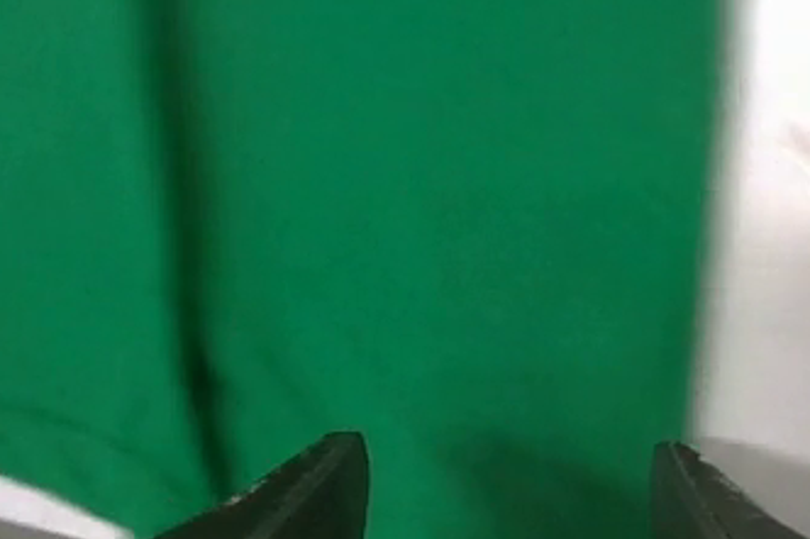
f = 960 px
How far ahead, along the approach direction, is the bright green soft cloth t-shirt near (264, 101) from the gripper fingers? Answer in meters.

0.067

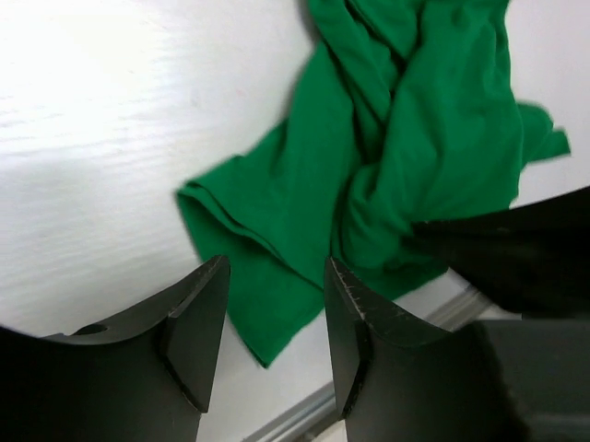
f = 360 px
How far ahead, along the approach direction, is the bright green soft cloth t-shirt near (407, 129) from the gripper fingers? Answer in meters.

0.104

